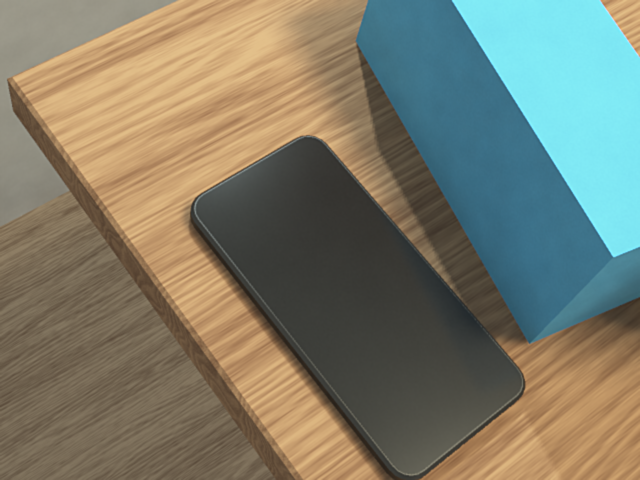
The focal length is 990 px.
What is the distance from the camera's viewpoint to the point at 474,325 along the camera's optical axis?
1.371 feet

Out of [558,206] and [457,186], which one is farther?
[457,186]

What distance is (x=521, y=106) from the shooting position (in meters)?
0.376

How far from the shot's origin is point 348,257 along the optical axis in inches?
16.65

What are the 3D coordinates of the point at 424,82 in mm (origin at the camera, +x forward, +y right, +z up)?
(437, 46, 69)

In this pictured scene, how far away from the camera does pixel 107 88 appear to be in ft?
1.481

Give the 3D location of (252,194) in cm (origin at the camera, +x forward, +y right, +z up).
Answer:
(42.9, -2.9, 2.0)

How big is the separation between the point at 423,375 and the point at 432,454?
0.032 meters

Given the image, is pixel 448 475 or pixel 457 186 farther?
pixel 457 186

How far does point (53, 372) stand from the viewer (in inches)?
46.30

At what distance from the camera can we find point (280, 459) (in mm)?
390

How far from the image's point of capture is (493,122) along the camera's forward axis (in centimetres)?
39.6

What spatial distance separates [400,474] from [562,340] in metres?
0.099

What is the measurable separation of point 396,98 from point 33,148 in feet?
2.561

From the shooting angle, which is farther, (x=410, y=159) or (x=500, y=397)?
(x=410, y=159)

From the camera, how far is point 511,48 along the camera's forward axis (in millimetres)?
388

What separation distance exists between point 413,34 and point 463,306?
0.120 meters
